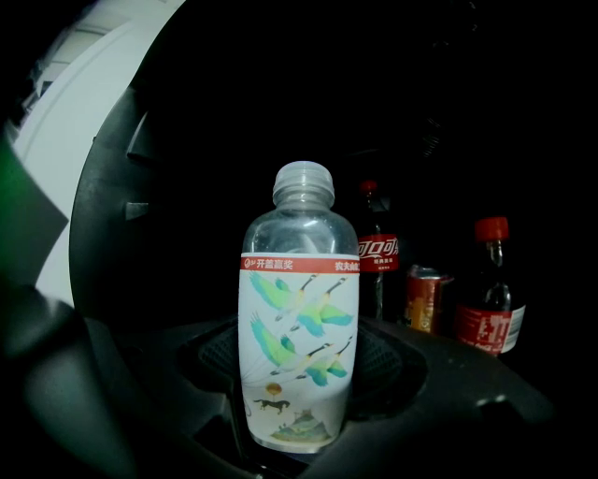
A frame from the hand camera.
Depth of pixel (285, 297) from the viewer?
Roughly 5 centimeters.
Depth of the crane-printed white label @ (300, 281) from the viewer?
Roughly 5 centimeters.
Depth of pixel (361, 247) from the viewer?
Roughly 17 centimeters.
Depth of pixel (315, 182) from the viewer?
Roughly 8 centimeters.
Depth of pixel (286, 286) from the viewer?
Roughly 5 centimeters.
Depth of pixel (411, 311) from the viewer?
Roughly 13 centimeters.
